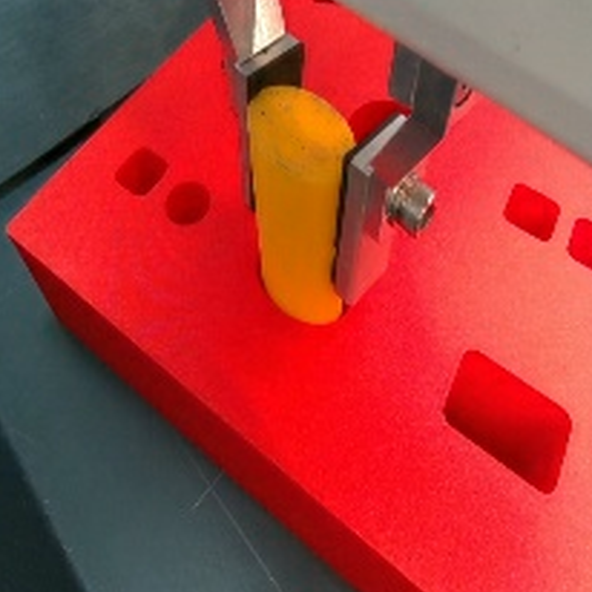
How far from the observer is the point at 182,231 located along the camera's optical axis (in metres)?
0.174

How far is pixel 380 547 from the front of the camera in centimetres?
12.4

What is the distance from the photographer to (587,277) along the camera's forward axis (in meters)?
0.164

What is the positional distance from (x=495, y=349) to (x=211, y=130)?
0.132 meters

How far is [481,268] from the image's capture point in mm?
165

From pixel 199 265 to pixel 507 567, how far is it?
12.1 centimetres

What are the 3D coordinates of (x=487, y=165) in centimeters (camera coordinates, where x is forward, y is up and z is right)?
(18.9, 4.0, 7.9)

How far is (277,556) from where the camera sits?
166 millimetres

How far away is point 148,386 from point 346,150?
10.7 centimetres

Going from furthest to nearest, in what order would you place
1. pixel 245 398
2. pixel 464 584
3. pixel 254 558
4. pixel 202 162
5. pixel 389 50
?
pixel 389 50
pixel 202 162
pixel 254 558
pixel 245 398
pixel 464 584

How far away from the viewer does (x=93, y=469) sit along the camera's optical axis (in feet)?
0.590

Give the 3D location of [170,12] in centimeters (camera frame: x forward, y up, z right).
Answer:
(28.8, 13.6, -8.0)

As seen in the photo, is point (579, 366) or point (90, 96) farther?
point (90, 96)

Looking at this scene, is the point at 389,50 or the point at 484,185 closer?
the point at 484,185

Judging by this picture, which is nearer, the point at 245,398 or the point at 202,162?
the point at 245,398

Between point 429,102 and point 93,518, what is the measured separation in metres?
0.162

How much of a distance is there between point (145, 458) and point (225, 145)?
4.12 inches

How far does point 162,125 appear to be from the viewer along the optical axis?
0.200 meters

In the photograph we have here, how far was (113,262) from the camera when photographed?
6.61 inches

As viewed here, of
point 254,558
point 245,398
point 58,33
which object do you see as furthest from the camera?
point 58,33

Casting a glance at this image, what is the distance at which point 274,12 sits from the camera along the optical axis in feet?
0.438

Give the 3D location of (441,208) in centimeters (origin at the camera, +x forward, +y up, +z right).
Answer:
(17.8, 2.5, 5.6)

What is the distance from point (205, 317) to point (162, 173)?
0.066 meters
